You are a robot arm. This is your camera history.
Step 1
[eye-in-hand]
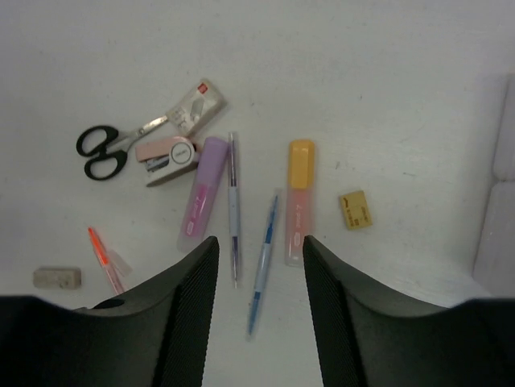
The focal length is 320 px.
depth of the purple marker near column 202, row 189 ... 0.305 meters
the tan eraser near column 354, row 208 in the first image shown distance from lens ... 0.281 meters
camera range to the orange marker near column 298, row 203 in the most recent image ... 0.290 meters
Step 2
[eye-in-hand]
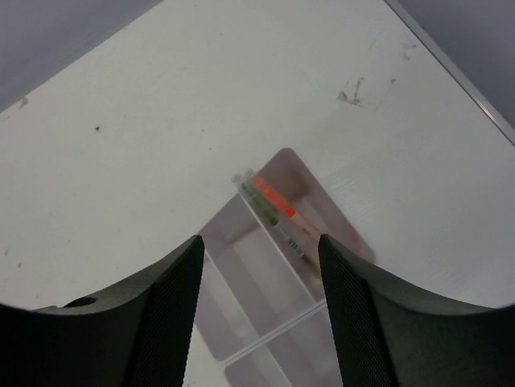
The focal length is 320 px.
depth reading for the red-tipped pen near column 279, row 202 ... 0.233 meters
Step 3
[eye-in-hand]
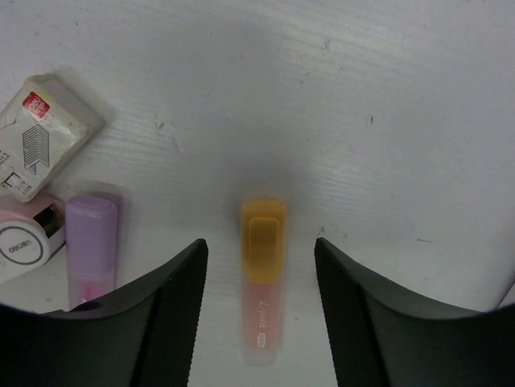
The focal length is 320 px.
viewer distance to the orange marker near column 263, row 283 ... 0.173 meters
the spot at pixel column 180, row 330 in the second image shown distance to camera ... 0.108 meters
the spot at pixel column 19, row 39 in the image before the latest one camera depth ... 0.398 meters
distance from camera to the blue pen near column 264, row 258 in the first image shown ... 0.307 meters
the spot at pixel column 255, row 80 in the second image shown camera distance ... 0.368 meters
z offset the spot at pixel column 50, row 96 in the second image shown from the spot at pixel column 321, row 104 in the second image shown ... 0.070 meters
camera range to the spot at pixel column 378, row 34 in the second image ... 0.352 meters
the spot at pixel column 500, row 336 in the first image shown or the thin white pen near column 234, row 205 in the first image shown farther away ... the thin white pen near column 234, row 205 in the first image shown
